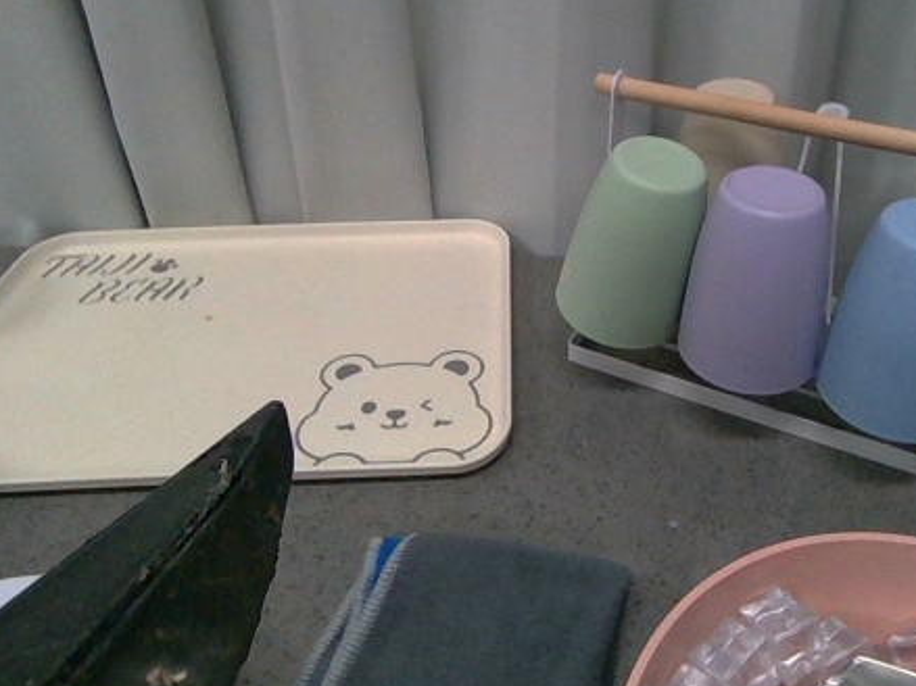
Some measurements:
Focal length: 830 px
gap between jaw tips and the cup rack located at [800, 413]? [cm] 41.4
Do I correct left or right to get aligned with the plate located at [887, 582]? right
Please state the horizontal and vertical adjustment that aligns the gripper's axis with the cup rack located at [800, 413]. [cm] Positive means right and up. (13.8, -26.1)
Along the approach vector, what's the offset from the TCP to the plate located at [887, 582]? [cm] 12.8
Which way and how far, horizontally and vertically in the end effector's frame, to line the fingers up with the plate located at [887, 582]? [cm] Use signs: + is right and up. (11.9, -19.8)
